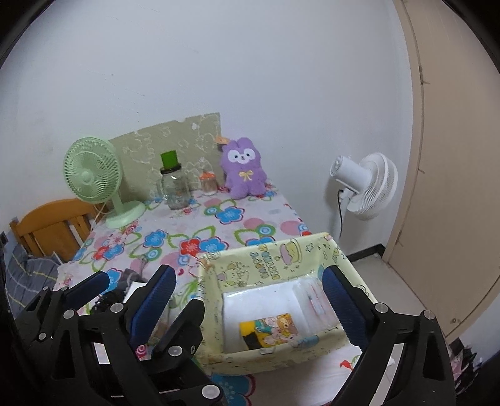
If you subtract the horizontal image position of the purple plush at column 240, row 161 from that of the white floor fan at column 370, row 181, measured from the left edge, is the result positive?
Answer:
yes
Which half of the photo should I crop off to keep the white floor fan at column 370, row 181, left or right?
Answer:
left
